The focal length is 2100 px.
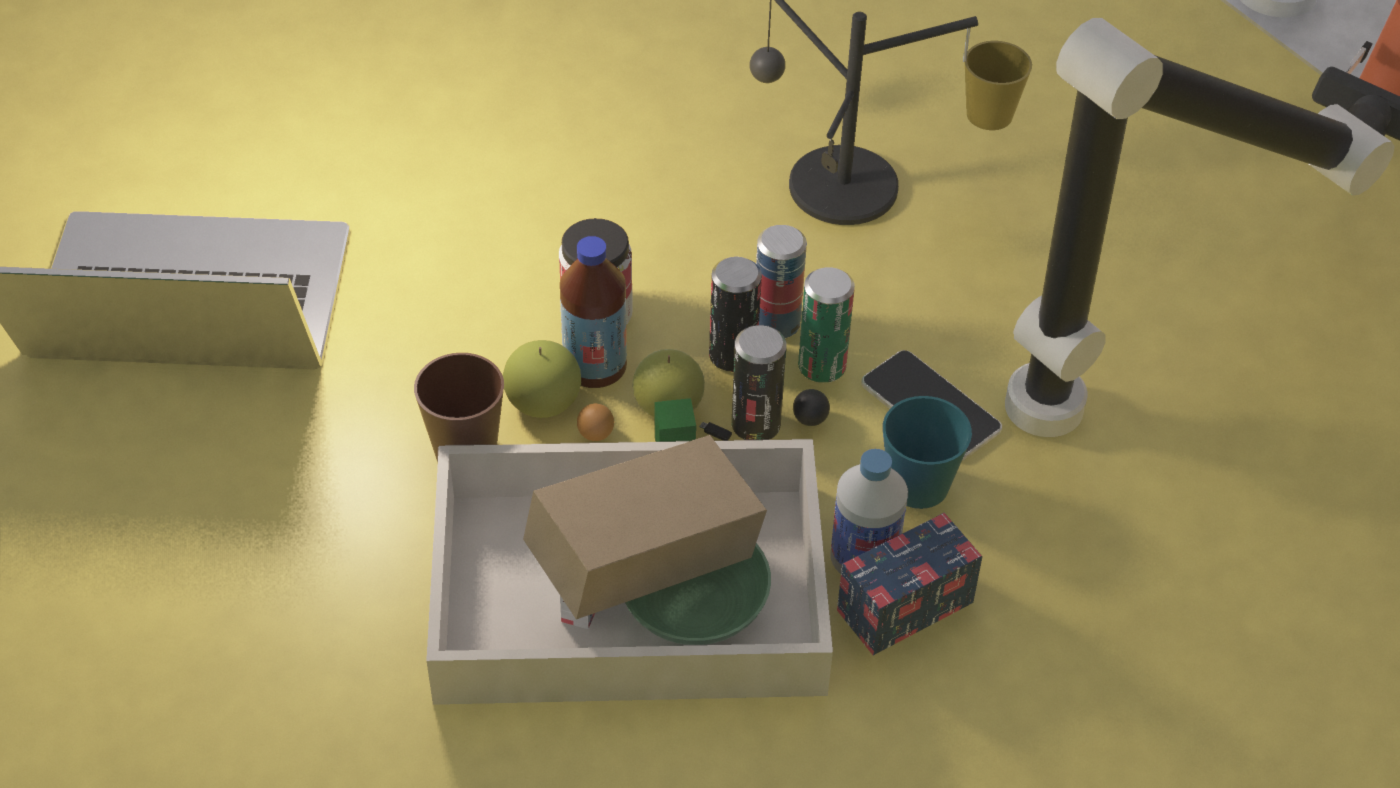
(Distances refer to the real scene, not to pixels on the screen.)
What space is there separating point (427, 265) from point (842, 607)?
2.167 ft

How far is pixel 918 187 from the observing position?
2498 mm

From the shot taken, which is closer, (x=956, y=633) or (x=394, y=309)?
(x=956, y=633)

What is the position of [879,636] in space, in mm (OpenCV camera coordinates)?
(174, 235, 2038)

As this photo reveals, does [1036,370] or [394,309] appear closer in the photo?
[1036,370]

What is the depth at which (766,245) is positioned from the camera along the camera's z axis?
2240 millimetres

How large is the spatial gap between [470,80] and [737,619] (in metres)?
0.879

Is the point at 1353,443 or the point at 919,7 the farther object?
the point at 919,7

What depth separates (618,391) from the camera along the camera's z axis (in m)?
2.279

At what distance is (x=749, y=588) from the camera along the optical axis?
82.17 inches

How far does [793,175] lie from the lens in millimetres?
2487

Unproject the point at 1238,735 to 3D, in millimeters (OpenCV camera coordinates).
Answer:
(515, 326, 2007)

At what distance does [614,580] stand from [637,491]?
95 mm

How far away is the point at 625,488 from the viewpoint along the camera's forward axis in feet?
6.581

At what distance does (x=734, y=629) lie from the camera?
2.020 m

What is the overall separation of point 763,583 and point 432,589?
1.065ft

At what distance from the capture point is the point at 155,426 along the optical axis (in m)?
2.234
